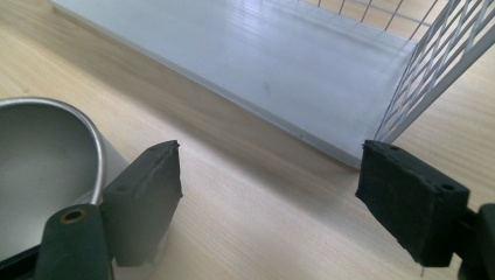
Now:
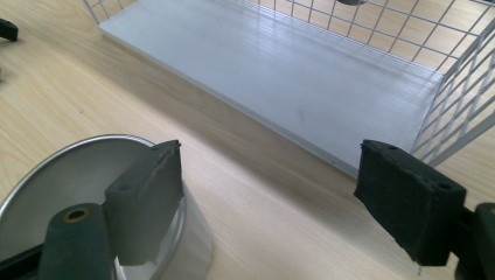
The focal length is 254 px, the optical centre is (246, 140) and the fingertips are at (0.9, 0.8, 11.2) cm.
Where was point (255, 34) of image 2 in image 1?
[221, 5]
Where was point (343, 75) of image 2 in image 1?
[314, 45]
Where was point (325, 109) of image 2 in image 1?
[293, 80]
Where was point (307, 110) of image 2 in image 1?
[275, 82]
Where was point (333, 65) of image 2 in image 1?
[303, 36]
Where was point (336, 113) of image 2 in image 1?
[306, 85]
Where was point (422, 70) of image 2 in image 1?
[394, 39]
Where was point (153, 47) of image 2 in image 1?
[109, 19]
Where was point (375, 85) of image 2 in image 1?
[347, 56]
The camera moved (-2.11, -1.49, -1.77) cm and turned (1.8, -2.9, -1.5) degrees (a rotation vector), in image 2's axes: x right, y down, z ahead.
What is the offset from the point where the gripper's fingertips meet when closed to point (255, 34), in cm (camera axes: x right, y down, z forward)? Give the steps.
Match in image 1: (221, 5)
Lens distortion: small
Corrected for the turn = (221, 5) rotated by (-1.8, 2.9, 1.5) degrees = (238, 15)
Shift in y = 15 − 34 = -19 px
Pixels from centre = 15 − 140 = -125 px
Depth = (focal length × move down − pixels from centre × move ahead) ÷ shift = (254 × (-1.49) − (-125) × (-1.77)) ÷ (-19) = (-378.46 − 221.25) ÷ (-19) = -599.71 ÷ (-19) = 31.6 cm
Right of the camera = (x − centre x) × depth ÷ focal length = (255 − 246) × 31.6 ÷ 254 = 1.1 cm
Down from the camera = (y − centre y) × depth ÷ focal length = (34 − 140) × 31.6 ÷ 254 = -13.2 cm
Offset = (right, down, depth) − fingertips = (1.1, -13.2, 31.6) − (0.9, 0.8, 11.2) = (0.2, -14.0, 20.4) cm
Between the fingers? no
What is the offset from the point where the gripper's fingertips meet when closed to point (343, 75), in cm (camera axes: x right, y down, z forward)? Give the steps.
Match in image 1: (314, 45)
Lens distortion: small
Corrected for the turn = (314, 45) rotated by (-1.8, 2.9, 1.5) degrees = (330, 55)
Shift in y = 55 − 75 = -20 px
Pixels from centre = 55 − 140 = -85 px
Depth = (focal length × move down − pixels from centre × move ahead) ÷ shift = (254 × (-1.49) − (-85) × (-1.77)) ÷ (-20) = (-378.46 − 150.45) ÷ (-20) = -528.91 ÷ (-20) = 26.4 cm
Right of the camera = (x − centre x) × depth ÷ focal length = (343 − 246) × 26.4 ÷ 254 = 10.1 cm
Down from the camera = (y − centre y) × depth ÷ focal length = (75 − 140) × 26.4 ÷ 254 = -6.8 cm
Offset = (right, down, depth) − fingertips = (10.1, -6.8, 26.4) − (0.9, 0.8, 11.2) = (9.2, -7.6, 15.2) cm
Between the fingers? no
